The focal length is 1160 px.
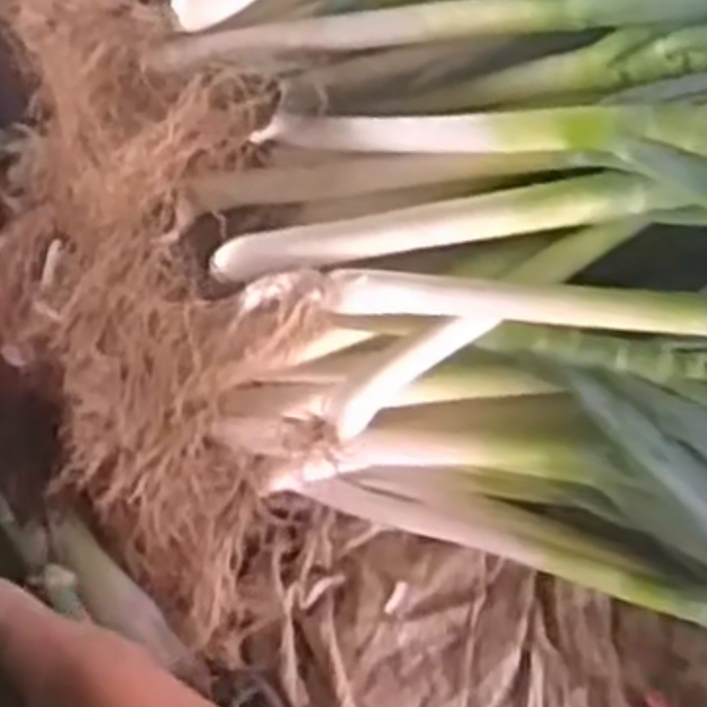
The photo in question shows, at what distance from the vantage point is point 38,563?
0.884m

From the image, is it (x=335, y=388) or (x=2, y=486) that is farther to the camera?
(x=2, y=486)

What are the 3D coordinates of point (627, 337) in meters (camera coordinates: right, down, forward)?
(0.181, -0.011, 0.768)

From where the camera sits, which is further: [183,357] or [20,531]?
[20,531]

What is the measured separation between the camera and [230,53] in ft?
2.677

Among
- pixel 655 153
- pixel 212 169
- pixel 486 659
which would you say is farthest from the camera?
pixel 486 659

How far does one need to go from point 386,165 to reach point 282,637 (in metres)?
0.353

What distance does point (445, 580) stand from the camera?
90.7 cm

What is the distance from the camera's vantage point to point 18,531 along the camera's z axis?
888mm

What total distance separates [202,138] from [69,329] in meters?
0.179

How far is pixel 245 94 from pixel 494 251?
202mm

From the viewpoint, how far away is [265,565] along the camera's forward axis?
89.7 centimetres

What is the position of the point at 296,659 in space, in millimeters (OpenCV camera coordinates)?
(-41, 219, 865)

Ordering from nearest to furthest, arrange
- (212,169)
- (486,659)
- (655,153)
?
(655,153) < (212,169) < (486,659)

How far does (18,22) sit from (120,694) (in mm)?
604

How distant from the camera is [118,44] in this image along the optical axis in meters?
0.806

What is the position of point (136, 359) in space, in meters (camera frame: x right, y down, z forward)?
(-0.147, 0.003, 0.785)

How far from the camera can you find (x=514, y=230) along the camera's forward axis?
0.768 m

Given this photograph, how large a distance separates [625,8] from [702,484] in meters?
0.313

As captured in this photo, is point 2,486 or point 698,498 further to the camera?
point 2,486

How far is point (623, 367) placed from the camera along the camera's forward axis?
764 mm

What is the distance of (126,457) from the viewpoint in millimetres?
787

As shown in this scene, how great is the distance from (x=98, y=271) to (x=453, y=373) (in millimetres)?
254
